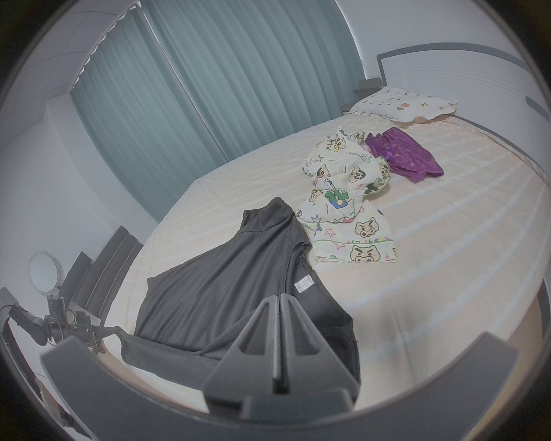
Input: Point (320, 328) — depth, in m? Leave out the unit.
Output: 0.173
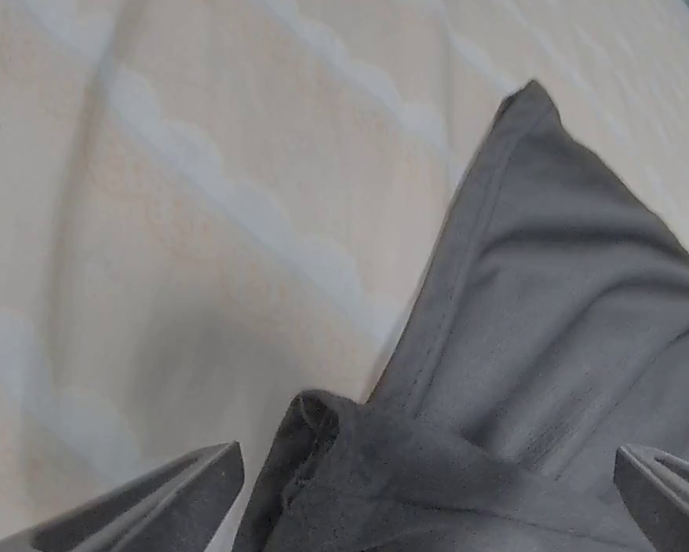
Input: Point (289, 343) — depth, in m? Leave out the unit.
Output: 0.122
